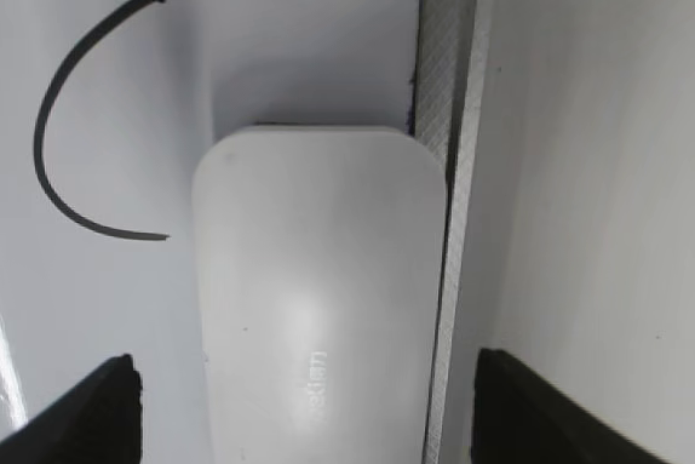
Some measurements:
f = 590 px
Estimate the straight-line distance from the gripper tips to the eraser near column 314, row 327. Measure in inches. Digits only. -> 1.3
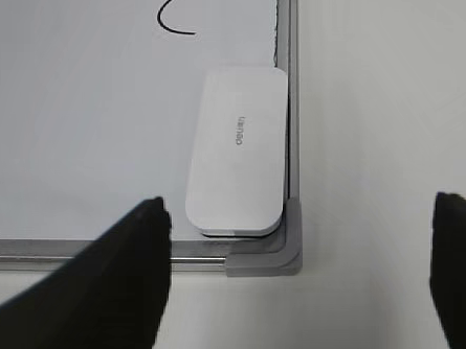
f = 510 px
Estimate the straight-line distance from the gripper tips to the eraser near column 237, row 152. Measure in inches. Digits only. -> 8.9
